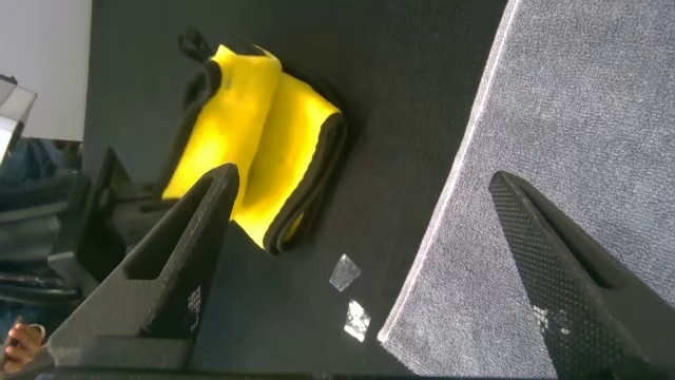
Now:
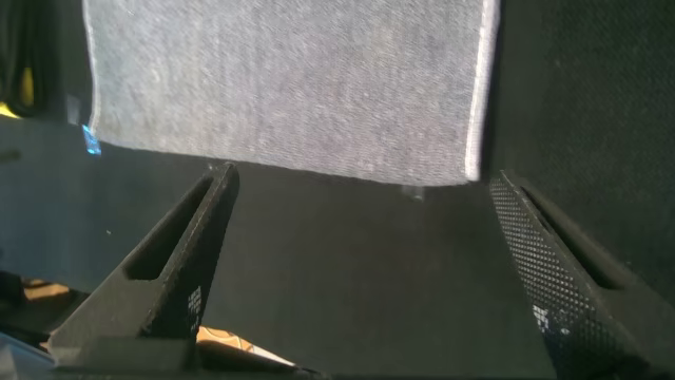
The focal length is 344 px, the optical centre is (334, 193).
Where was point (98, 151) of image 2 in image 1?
[363, 338]
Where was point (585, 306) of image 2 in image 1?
on the gripper
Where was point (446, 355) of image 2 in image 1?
out of view
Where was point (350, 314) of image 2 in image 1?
out of view
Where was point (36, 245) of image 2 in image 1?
[215, 354]
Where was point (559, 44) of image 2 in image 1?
out of view
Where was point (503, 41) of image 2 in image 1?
out of view
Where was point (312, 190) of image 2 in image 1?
out of view
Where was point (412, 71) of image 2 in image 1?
out of view
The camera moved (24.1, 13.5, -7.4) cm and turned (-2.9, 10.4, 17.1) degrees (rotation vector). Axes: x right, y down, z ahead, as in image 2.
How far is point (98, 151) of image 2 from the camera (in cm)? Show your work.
In image 1: (363, 338)
Lens distortion: small
Without the rotation = (363, 338) rotated by (2.9, -10.4, -17.1) degrees = (339, 312)
Shift in x = 339 - 98 = 241 px
Pixels from centre = 339 - 334 = 5 px
Depth = (focal length * move right - pixels from centre * move ahead) / shift = (344 * 24.1 - 5 * (-7.4)) / 241 = (8290.4 - (-37)) / 241 = 8327.4 / 241 = 34.6 cm
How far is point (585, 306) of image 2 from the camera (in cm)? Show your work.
In image 1: it moves with the camera, so can't triangulate
Depth by eye ~ 7.6 cm
